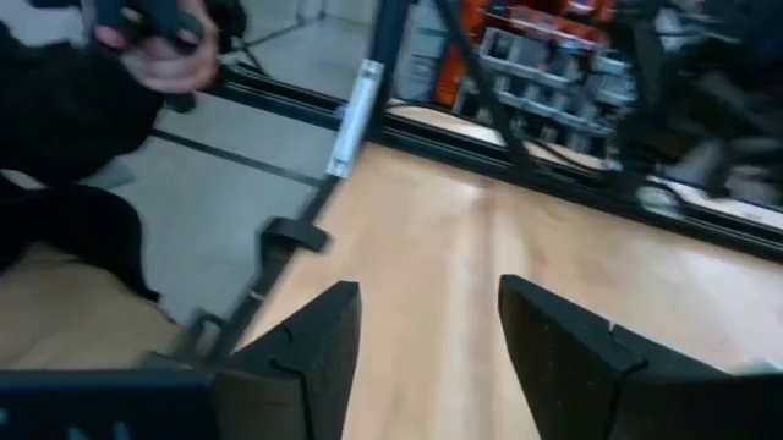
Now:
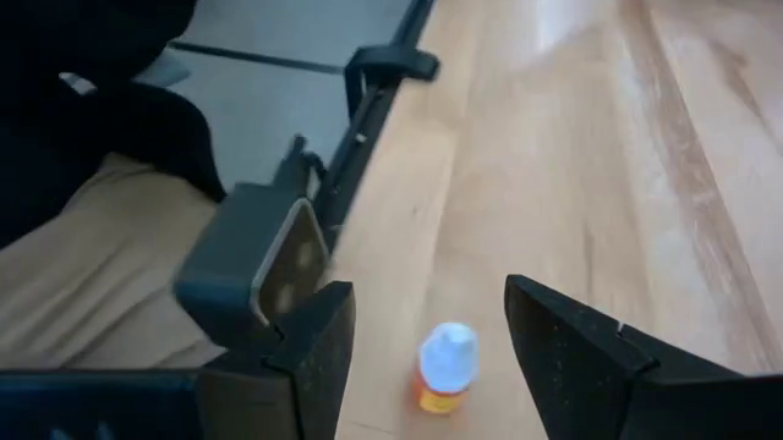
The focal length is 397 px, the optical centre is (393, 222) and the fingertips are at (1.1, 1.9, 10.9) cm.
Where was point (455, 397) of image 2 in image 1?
out of view
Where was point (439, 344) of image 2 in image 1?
out of view
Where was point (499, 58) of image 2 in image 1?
[379, 239]
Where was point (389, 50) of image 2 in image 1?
[294, 225]
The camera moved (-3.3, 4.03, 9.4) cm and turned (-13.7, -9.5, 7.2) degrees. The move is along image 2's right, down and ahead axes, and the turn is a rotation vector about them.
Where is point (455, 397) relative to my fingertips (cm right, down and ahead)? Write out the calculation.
In image 1: out of view, so can't triangulate
Estimated depth ~ 12.3 cm
Right of the camera = (x - centre x) * depth / focal length = (455 - 393) * 12.3 / 397 = 1.9 cm
Down from the camera = (y - centre y) * depth / focal length = (397 - 222) * 12.3 / 397 = 5.4 cm
From the fingertips = (right, down, depth) - fingertips = (1.9, 5.4, 12.3) - (1.1, 1.9, 10.9) = (0.8, 3.5, 1.4) cm
Between the fingers? no
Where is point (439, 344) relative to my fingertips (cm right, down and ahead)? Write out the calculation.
In image 1: out of view, so can't triangulate
Estimated depth ~ 11.0 cm
Right of the camera = (x - centre x) * depth / focal length = (439 - 393) * 11.0 / 397 = 1.3 cm
Down from the camera = (y - centre y) * depth / focal length = (344 - 222) * 11.0 / 397 = 3.4 cm
From the fingertips = (right, down, depth) - fingertips = (1.3, 3.4, 11.0) - (1.1, 1.9, 10.9) = (0.2, 1.5, 0.1) cm
Between the fingers? maybe
